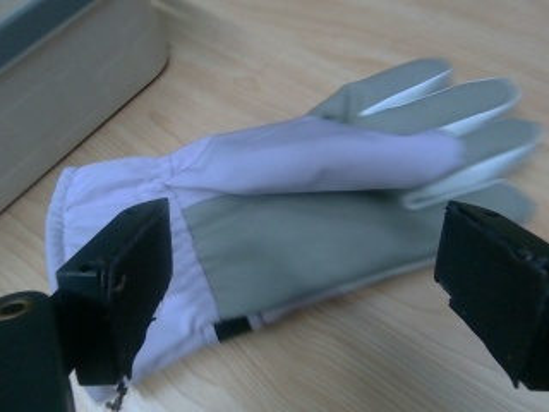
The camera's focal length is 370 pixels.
Is the spot at x=412, y=95 in front of the spot at x=131, y=393, as seen from the camera? No
dist the spot at x=4, y=306 to the spot at x=131, y=393? Round it. 0.13 meters
From the camera's point of view, how much farther is the spot at x=486, y=121 than the spot at x=340, y=287? Round it. 0.03 meters
How far is the spot at x=193, y=308 from the spot at x=486, y=121? Round it. 0.17 meters
Do you think the spot at x=151, y=151 or the spot at x=4, y=306 is closer to the camera? The spot at x=4, y=306
Report the depth value at the spot at x=193, y=308. Round it. 0.16 meters
